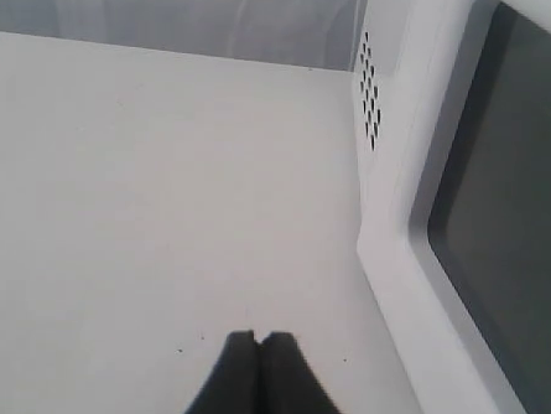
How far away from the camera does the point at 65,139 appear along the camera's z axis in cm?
49.0

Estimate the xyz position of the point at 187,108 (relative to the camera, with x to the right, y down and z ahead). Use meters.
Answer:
(-0.083, -0.093, 0.574)

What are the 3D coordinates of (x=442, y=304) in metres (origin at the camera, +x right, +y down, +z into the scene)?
(0.077, 0.045, 0.285)

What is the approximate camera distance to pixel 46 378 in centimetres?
28.5

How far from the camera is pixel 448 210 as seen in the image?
11.98 inches

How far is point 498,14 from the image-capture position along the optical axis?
0.255 m

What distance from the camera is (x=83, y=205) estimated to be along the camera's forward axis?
0.413m

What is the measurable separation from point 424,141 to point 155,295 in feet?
0.554

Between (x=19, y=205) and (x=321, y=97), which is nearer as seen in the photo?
(x=19, y=205)

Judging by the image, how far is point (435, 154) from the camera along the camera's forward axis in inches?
11.71

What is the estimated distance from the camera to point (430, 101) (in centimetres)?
29.0

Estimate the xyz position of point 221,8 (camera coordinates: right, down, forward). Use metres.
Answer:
(-0.070, -0.253, 0.780)

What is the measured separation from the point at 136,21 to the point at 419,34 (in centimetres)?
58.5

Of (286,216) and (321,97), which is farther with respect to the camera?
(321,97)

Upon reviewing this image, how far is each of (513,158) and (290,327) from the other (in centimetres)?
15.0

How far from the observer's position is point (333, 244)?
41.0cm

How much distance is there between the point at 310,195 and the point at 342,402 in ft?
0.640

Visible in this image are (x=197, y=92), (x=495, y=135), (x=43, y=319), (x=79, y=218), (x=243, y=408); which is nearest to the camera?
(x=243, y=408)

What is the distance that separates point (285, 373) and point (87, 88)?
540mm

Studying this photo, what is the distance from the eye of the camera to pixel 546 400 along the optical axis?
22.7cm

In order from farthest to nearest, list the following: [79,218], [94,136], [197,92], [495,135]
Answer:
[197,92] > [94,136] > [79,218] > [495,135]

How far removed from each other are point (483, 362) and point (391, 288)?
0.082 meters

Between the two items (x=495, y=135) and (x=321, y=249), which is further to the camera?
(x=321, y=249)
